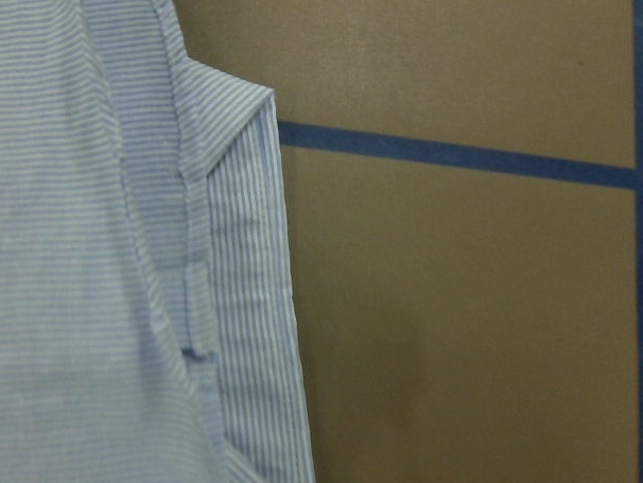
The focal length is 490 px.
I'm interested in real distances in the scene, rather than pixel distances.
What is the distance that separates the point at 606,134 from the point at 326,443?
0.187 meters

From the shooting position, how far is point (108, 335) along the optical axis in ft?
0.533

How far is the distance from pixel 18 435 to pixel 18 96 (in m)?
0.114

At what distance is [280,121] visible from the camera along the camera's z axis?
196mm

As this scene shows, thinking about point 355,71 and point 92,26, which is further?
point 355,71

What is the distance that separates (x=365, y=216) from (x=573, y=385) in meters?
0.117

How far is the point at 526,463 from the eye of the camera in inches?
8.02

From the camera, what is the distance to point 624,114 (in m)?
0.232

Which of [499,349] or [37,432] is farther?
[499,349]

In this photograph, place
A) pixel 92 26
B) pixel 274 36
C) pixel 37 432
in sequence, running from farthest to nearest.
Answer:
pixel 274 36
pixel 92 26
pixel 37 432

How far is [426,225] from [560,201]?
0.217ft

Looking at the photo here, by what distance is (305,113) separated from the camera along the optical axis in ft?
0.653

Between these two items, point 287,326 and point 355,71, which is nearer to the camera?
point 287,326

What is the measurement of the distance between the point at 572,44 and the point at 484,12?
0.150ft

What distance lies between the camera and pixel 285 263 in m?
0.183

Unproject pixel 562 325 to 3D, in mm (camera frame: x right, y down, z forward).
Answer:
(105, 36, 214)

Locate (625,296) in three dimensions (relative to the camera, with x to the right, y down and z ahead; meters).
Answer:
(0.137, 0.025, 0.222)

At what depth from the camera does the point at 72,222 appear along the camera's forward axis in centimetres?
16.6

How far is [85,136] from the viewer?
6.70 inches

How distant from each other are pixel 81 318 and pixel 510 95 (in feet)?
0.648

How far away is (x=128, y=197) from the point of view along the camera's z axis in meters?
0.169

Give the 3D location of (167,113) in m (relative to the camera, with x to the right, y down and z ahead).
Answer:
(-0.056, -0.047, 0.177)

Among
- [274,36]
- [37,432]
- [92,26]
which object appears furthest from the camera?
[274,36]
